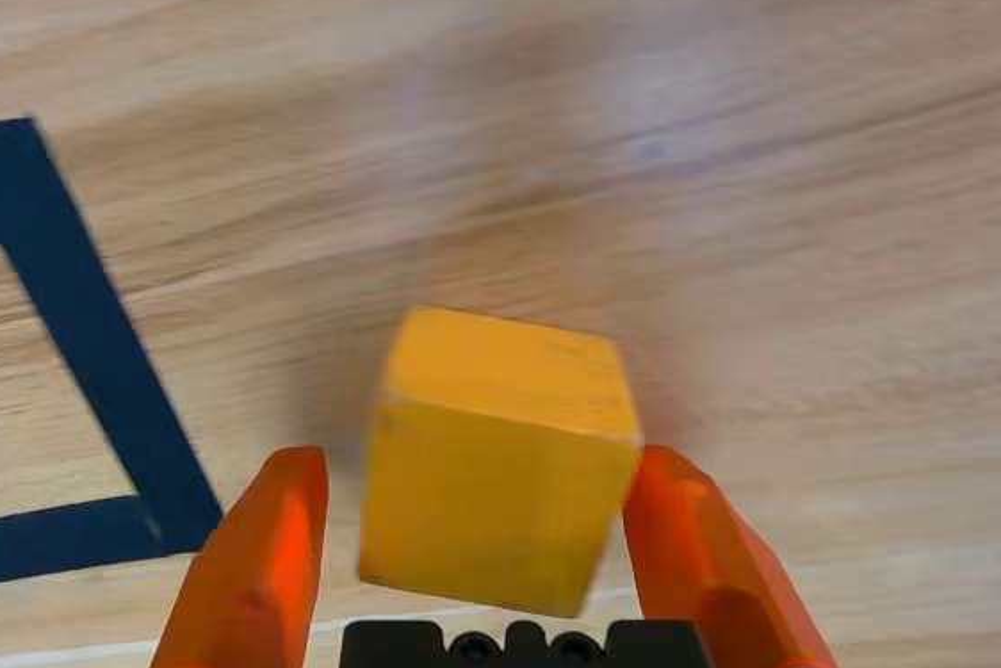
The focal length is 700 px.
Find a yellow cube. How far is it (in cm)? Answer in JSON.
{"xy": [506, 440], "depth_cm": 10.8}
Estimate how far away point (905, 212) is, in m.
0.119
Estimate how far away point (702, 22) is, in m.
0.107
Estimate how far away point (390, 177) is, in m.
0.123
